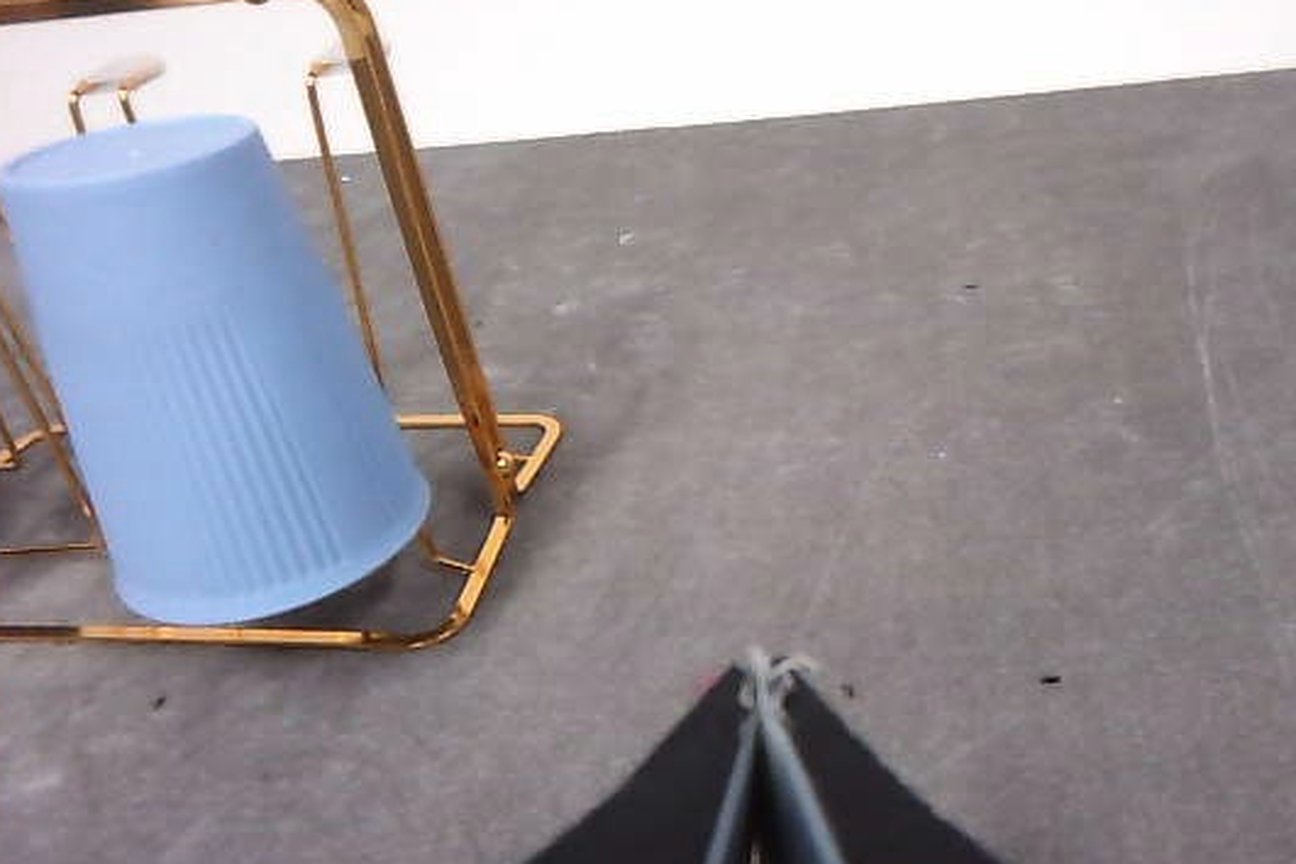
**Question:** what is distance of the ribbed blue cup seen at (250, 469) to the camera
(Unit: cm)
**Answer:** 26 centimeters

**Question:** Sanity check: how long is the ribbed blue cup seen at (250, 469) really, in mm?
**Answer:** 119 millimeters

